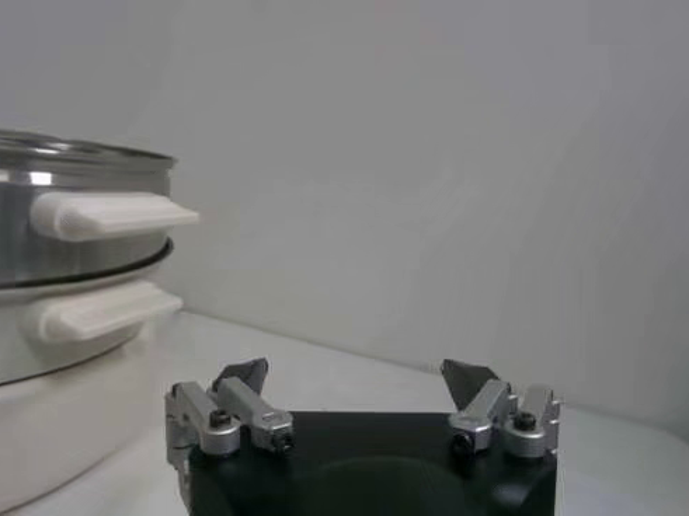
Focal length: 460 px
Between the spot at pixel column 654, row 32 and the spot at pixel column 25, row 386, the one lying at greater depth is the spot at pixel column 654, row 32.
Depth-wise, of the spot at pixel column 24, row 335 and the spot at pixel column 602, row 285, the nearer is the spot at pixel column 24, row 335.
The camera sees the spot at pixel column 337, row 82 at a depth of 55.4 cm.
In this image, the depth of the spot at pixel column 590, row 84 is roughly 48.0 cm.
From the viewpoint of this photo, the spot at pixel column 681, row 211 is 47.6 cm away.
